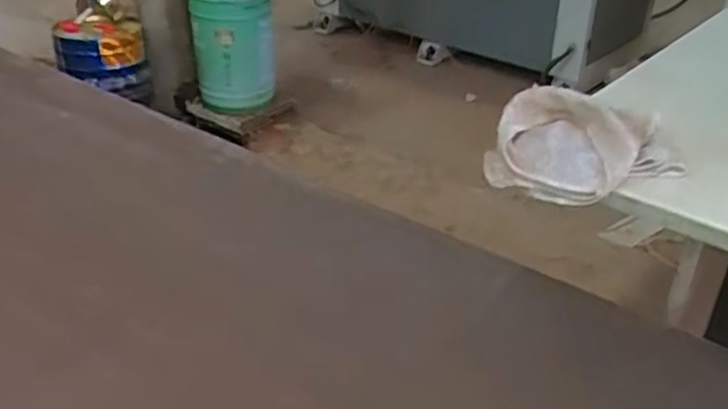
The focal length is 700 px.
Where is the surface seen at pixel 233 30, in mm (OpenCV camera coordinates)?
(-406, -539, 2170)

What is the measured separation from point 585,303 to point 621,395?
0.21 meters

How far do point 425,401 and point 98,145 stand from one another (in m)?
0.74

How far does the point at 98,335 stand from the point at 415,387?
353mm

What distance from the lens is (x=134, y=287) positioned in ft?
2.65

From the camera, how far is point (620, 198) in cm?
68.6

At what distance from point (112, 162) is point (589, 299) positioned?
73.4 cm

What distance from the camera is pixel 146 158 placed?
1083 mm

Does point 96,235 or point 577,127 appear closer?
point 577,127

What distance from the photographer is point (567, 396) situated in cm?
60.2

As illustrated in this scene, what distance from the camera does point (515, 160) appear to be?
0.75 metres

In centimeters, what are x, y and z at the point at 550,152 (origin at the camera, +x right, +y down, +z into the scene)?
(19.6, -5.4, 73.5)

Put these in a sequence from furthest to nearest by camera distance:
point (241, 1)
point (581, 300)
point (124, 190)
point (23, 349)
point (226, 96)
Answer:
point (226, 96) → point (241, 1) → point (124, 190) → point (581, 300) → point (23, 349)

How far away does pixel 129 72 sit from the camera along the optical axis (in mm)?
1920

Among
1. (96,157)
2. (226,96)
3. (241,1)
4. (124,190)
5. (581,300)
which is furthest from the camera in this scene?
(226,96)

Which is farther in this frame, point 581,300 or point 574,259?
point 574,259

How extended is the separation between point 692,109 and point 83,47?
162.8 centimetres

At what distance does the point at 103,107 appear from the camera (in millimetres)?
1114

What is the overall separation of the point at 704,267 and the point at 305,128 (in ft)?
5.22

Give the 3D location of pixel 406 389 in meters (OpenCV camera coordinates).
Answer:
(0.039, 0.171, 0.645)

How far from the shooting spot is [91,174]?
1.03 m

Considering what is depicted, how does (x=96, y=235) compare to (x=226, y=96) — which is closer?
(x=96, y=235)

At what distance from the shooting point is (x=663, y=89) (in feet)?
2.93
